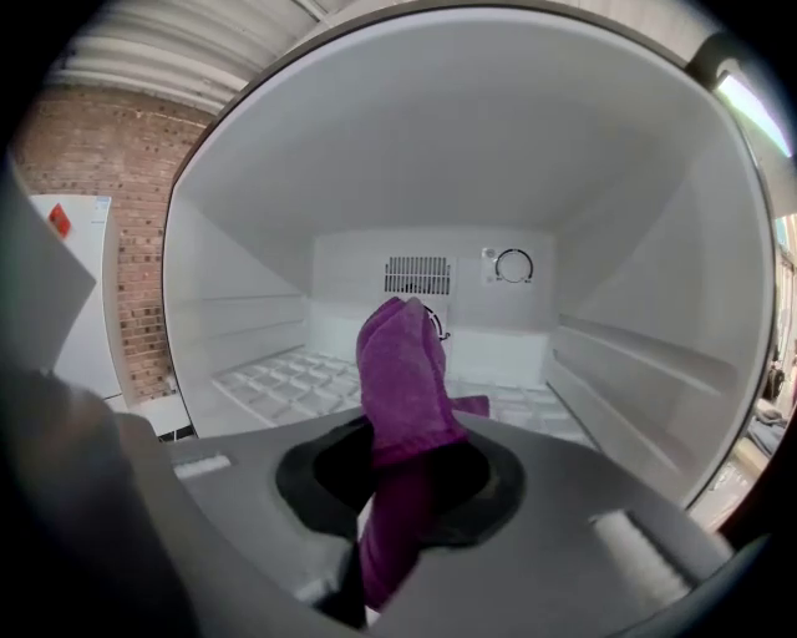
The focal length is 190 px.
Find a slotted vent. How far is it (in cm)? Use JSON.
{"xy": [407, 276], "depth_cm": 23.6}
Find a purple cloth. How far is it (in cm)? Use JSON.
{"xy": [407, 406], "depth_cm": 8.1}
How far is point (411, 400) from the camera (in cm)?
8.3
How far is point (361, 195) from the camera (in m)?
0.15
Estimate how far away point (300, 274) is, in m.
0.26
